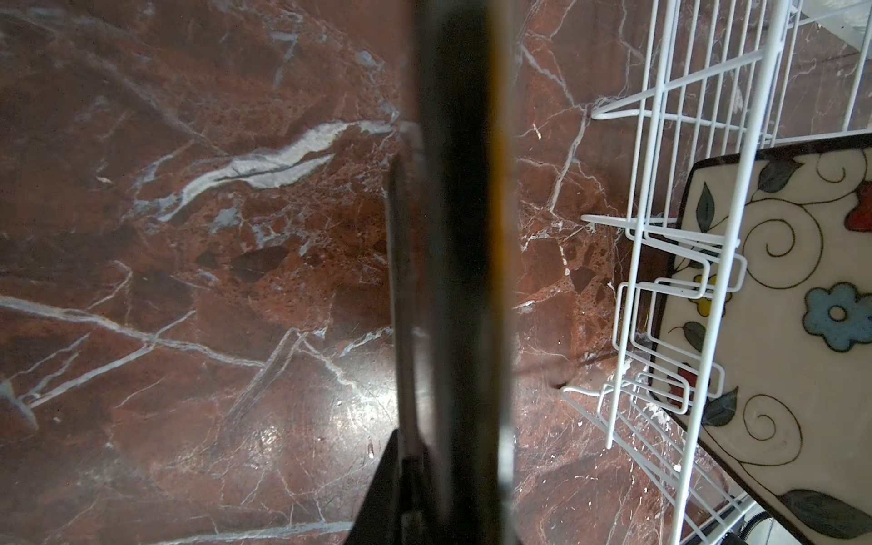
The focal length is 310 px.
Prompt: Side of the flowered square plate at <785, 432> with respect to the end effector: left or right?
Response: right

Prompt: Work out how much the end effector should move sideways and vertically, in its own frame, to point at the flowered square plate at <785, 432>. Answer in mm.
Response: right: 227 mm / down: 87 mm

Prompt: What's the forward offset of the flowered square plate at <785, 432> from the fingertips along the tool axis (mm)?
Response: approximately 68 mm

